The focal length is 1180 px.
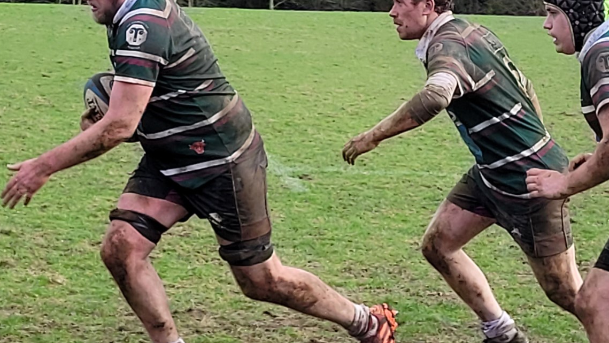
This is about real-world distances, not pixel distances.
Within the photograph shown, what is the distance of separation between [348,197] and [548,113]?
5.61 meters

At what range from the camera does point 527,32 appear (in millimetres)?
26508

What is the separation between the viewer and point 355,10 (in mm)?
47625

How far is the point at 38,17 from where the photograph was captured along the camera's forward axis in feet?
81.7

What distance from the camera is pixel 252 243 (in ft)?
17.0

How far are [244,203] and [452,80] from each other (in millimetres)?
1054

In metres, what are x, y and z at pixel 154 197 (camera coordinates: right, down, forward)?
(-0.66, 0.11, 5.18)

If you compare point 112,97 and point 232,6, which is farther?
point 232,6

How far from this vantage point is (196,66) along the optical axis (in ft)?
16.6

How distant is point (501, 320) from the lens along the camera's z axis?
5.57 m

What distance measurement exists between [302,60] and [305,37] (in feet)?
12.7

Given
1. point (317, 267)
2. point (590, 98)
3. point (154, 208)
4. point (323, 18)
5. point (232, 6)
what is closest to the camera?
point (590, 98)

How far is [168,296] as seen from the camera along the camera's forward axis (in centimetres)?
688

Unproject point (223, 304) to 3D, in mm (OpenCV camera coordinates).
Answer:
(-465, 759, 6743)

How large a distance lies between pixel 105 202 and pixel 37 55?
9985 millimetres

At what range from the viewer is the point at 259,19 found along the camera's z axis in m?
26.4

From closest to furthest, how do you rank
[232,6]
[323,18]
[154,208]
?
[154,208]
[323,18]
[232,6]

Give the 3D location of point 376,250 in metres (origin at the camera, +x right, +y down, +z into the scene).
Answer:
(0.49, 0.53, 7.97)

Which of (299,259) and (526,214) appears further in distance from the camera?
(299,259)

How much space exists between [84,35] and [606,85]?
61.2ft

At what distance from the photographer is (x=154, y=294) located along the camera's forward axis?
5181 millimetres

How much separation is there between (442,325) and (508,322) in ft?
2.80

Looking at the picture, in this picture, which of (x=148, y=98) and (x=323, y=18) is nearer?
(x=148, y=98)
